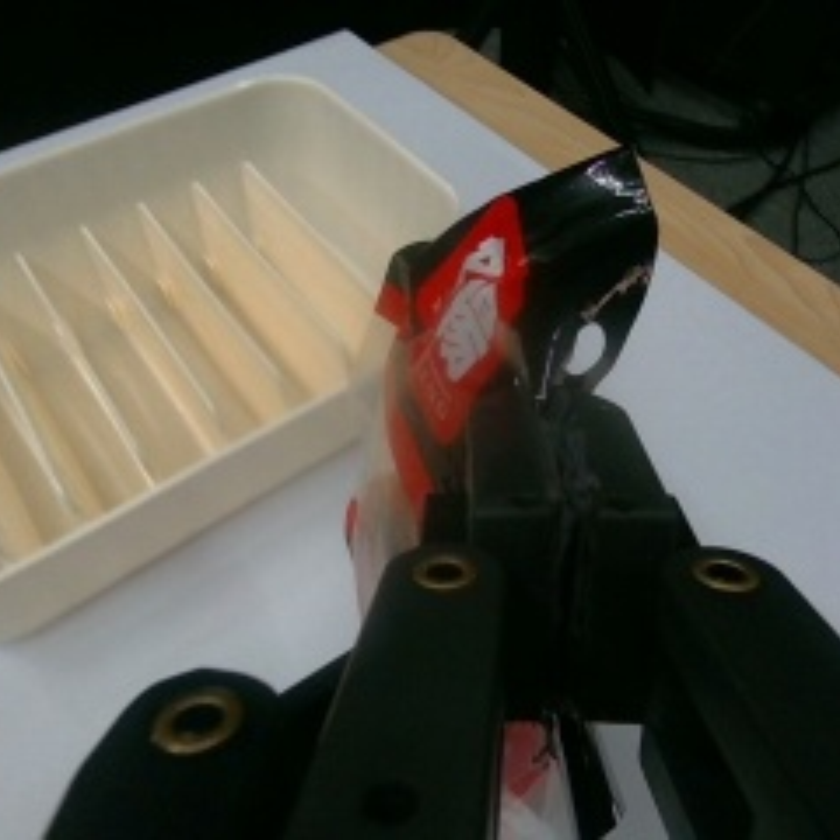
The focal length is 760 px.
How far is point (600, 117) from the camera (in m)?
1.438
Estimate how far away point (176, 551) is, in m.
0.296
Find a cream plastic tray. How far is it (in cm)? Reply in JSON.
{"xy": [47, 362], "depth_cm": 34.3}
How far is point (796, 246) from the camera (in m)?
1.353
